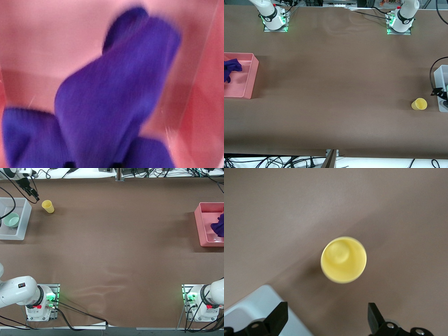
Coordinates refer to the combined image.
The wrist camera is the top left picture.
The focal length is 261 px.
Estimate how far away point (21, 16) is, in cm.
25.8
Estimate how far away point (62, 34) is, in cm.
26.8
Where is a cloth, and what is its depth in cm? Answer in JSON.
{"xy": [113, 106], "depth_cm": 16.1}
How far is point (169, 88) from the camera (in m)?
0.301
